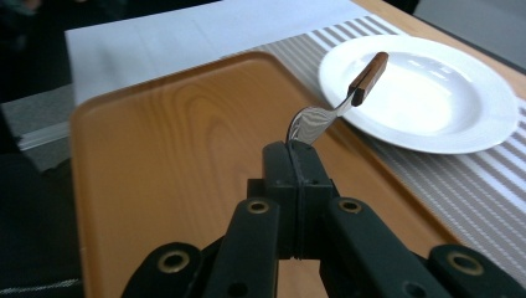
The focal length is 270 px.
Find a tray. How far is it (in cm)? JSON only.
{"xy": [174, 154], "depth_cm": 27.7}
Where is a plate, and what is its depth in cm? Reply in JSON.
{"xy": [433, 93], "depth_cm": 32.9}
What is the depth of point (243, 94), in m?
0.336
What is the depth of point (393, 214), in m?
0.232
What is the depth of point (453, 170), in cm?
26.4
